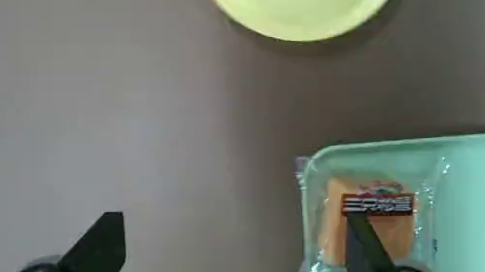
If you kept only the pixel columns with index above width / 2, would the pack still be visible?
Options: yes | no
yes
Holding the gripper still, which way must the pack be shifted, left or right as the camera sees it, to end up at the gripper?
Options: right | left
left
